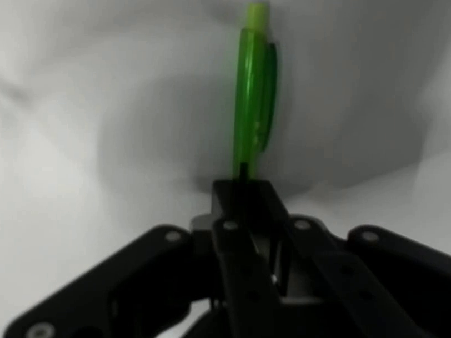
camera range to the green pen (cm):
15.6
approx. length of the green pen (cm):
6.8
